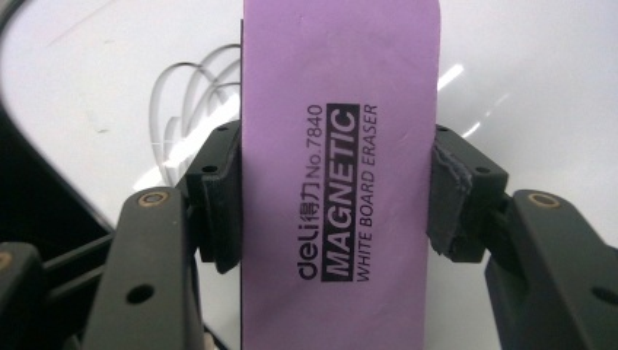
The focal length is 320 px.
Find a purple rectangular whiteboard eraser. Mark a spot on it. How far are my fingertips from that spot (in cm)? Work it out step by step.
Where the fingertips would meet: pixel (323, 161), depth: about 10.8 cm
Purple rectangular whiteboard eraser: pixel (340, 56), depth: about 8.6 cm
Forward = object depth - fingertip depth = 8.6 - 10.8 = -2.2 cm
Right of the fingertips: about 0.4 cm
Down from the fingertips: about -2.8 cm
Distance = sqrt(forward^2 + right^2 + down^2) = sqrt((-2.2)^2 + 0.4^2 + (-2.8)^2) = 3.6 cm
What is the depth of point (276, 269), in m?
0.093
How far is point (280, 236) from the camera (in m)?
0.092
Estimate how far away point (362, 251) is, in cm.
9.4
